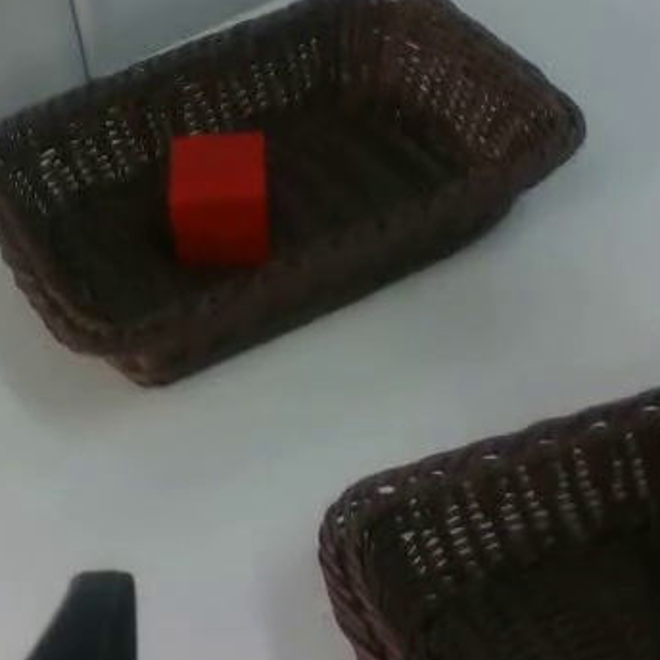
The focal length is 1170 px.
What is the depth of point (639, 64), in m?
0.723
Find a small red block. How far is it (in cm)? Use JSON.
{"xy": [217, 181], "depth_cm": 59.7}
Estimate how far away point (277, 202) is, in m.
0.660
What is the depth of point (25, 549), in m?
0.548
